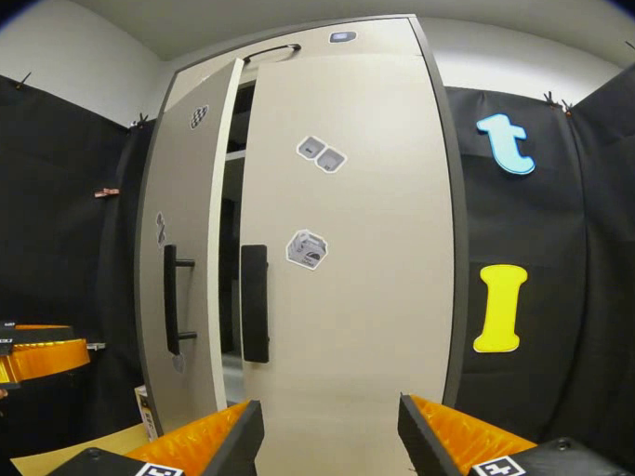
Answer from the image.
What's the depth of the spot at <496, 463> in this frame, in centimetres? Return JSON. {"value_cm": 5.2}
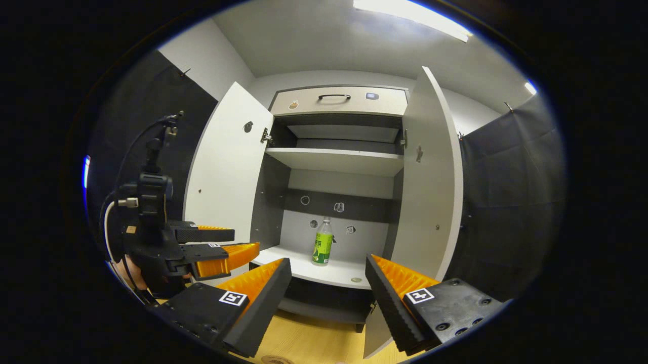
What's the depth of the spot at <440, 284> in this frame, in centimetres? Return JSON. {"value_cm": 6.1}
